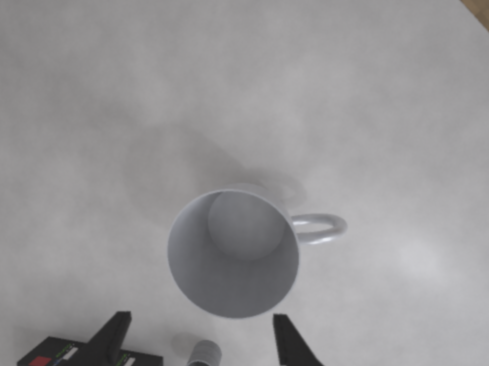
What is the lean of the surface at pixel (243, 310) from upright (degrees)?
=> 1°.
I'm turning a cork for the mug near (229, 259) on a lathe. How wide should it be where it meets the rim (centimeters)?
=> 9.6 centimetres.
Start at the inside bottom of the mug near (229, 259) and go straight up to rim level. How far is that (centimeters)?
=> 9.8 centimetres.
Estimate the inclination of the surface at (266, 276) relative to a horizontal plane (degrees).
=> 85°.
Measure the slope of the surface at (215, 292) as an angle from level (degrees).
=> 88°.
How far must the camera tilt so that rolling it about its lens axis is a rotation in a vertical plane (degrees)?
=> 81°.
